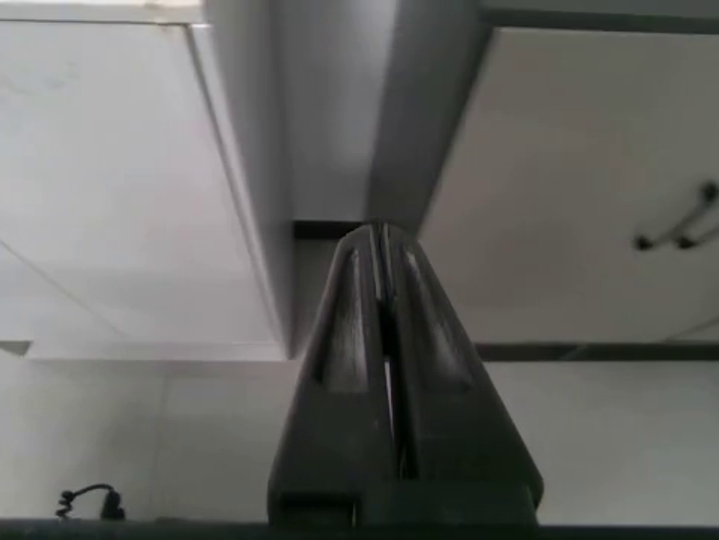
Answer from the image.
How far apart are point 674,377 and point 140,419 in real space, point to point (cm)? Number only. 120.1
What's the range from the camera to point 181,465 (cm)? Number only. 99.1
Is the gap between the camera and point 140,419 smaller than 200 centimetres? yes
What is the distance between the camera and point 674,377 (cm)? Number only. 114.7
What's the z-distance of point 664,392 from the camera (cm)? Number only. 113.5
Report the depth value at point 150,428. (in cm) Number only. 100.8
